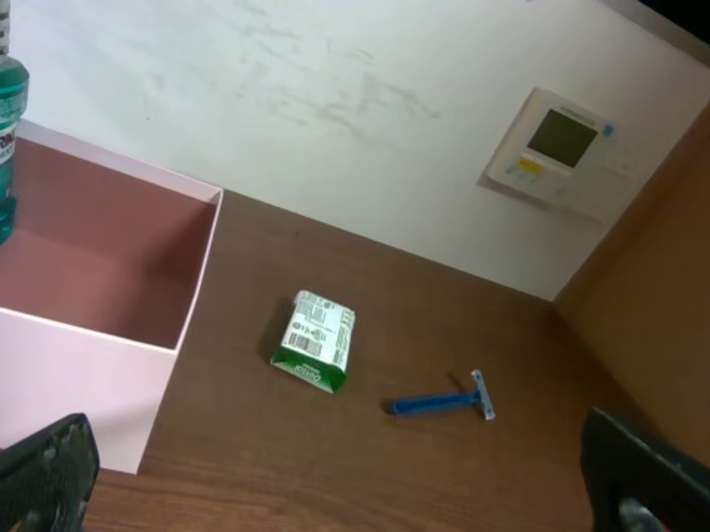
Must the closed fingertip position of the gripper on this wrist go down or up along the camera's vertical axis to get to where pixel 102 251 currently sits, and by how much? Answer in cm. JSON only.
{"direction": "up", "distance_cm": 4.6}

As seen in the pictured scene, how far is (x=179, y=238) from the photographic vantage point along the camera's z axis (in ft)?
1.259

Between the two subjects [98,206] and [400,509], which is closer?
[400,509]

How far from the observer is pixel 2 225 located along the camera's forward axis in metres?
0.325

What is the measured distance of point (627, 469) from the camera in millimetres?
78

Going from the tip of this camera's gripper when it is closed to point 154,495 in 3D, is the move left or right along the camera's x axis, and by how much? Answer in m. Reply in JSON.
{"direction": "left", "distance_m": 0.099}

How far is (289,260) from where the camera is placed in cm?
51.9

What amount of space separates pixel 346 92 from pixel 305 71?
0.177ft

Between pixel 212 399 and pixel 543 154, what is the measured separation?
1.730 feet

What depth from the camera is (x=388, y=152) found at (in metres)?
0.611

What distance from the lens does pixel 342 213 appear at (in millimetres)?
647

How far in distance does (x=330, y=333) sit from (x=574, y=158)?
1.481ft

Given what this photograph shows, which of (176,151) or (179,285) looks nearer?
(179,285)

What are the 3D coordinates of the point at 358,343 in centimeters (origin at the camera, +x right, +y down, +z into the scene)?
(0.3, 7.2, 44.8)

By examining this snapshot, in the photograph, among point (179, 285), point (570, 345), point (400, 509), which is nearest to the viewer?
point (400, 509)

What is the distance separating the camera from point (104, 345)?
0.205 m

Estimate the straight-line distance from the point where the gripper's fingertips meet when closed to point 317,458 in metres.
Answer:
0.238

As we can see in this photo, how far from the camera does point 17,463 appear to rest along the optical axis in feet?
0.237

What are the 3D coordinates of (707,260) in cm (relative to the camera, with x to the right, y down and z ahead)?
(42.2, -0.6, 59.7)

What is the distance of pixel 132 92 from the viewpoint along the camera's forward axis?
52.4 centimetres

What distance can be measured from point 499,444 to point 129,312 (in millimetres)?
320

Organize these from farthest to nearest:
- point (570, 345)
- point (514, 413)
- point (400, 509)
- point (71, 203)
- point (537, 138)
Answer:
point (570, 345) → point (537, 138) → point (514, 413) → point (71, 203) → point (400, 509)

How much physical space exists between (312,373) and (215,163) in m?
0.333

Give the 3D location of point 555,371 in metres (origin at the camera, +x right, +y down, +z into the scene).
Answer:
(0.237, 0.125, 0.583)

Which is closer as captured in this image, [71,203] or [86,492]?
[86,492]

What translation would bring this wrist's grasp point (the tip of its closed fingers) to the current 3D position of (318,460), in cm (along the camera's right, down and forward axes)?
(-1.8, 9.3, 21.9)

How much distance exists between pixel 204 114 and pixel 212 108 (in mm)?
12
